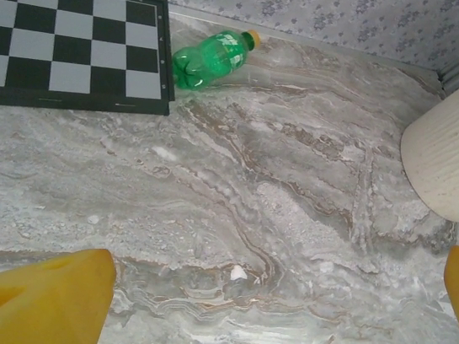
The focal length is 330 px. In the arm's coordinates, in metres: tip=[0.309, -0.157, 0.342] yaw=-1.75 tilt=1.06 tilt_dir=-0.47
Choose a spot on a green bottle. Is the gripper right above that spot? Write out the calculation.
Green bottle: pixel (221, 53)
Where the gripper would land: (137, 318)
Error right in the image ≈ 0.040 m
Error up in the image ≈ 0.335 m
Image right, in the arm's axes = (cos(yaw), sin(yaw)) = (cos(-1.75), sin(-1.75)) = (-0.178, -0.984)
Image up, in the arm's axes = (-sin(yaw), cos(yaw)) = (0.984, -0.178)
Move = error right × image right + error up × image up = 0.040 × (-0.178, -0.984) + 0.335 × (0.984, -0.178) = (0.323, -0.099) m
Target = tip + move = (0.309, -0.157) + (0.323, -0.099) = (0.632, -0.256) m
Length of the move = √(0.323² + (-0.099)²) = 0.338 m
Lined up (within 0.02 m)? 0.338 ≥ 0.02, so no
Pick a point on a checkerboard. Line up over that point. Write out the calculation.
Checkerboard: pixel (85, 45)
Where the gripper would land: (137, 318)
Error right in the image ≈ -0.127 m
Error up in the image ≈ 0.294 m
Image right, in the arm's axes = (cos(yaw), sin(yaw)) = (cos(-1.75), sin(-1.75)) = (-0.178, -0.984)
Image up, in the arm's axes = (-sin(yaw), cos(yaw)) = (0.984, -0.178)
Move = error right × image right + error up × image up = -0.127 × (-0.178, -0.984) + 0.294 × (0.984, -0.178) = (0.312, 0.073) m
Target = tip + move = (0.309, -0.157) + (0.312, 0.073) = (0.621, -0.084) m
Length of the move = √(0.312² + 0.073²) = 0.320 m
Lined up before moving (within 0.02 m)? 0.320 ≥ 0.02, so no
